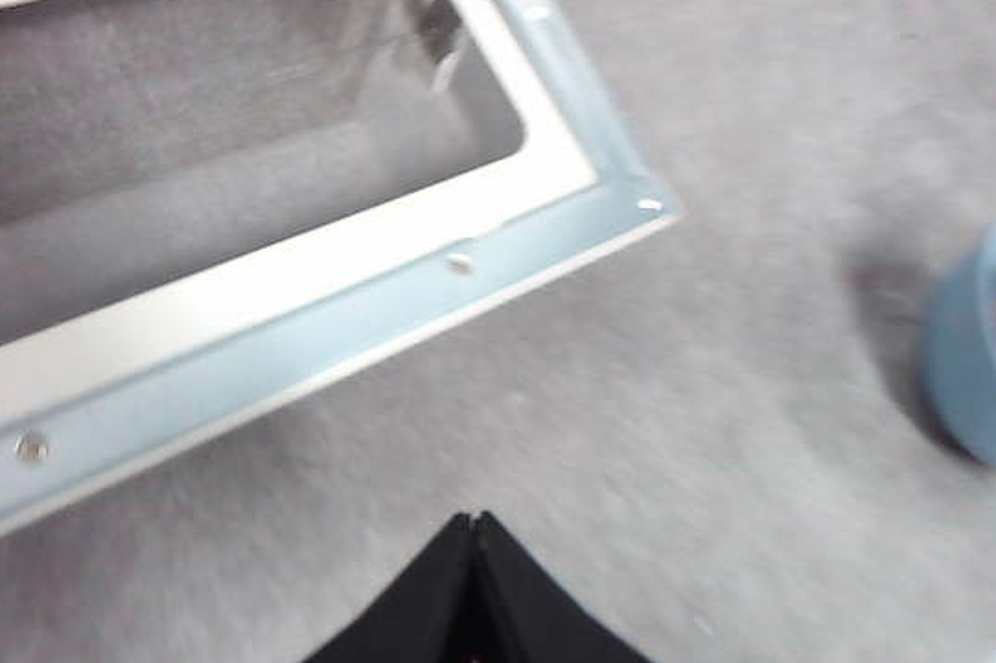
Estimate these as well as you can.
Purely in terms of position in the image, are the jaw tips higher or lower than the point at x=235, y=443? Lower
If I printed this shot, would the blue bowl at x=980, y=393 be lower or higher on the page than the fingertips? Higher
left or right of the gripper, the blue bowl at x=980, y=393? Right
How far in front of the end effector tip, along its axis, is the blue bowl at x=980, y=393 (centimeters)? 19.7 centimeters
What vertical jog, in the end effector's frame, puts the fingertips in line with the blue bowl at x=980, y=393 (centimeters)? 5.1 centimeters down
